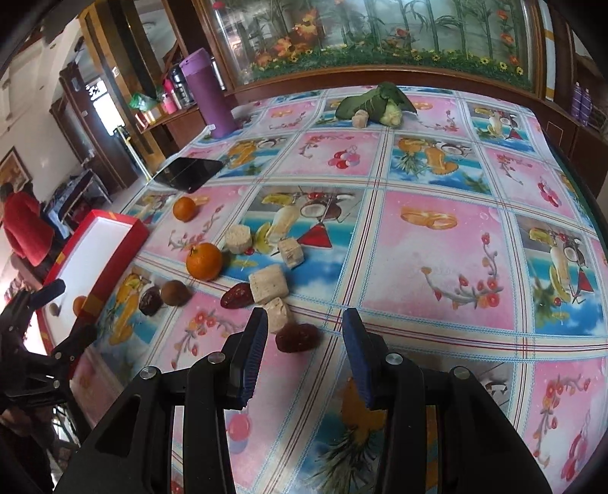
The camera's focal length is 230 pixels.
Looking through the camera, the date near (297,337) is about 0.14 m away.
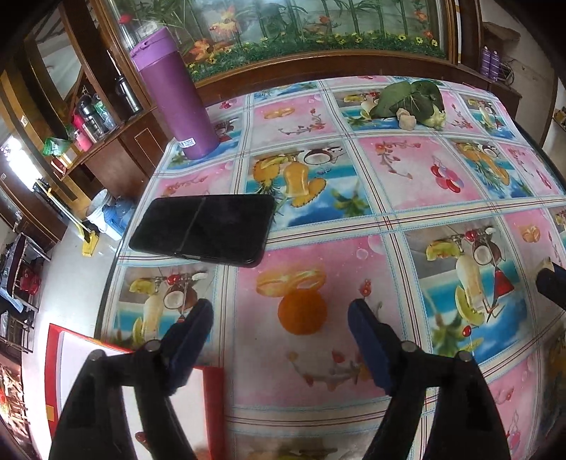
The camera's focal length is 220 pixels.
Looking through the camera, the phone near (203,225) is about 0.20 m away.
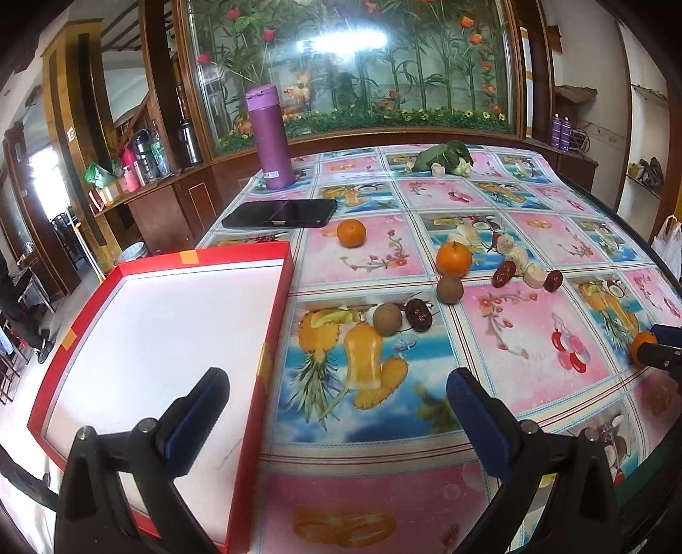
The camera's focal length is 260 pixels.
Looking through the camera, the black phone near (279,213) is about 0.36 m away.
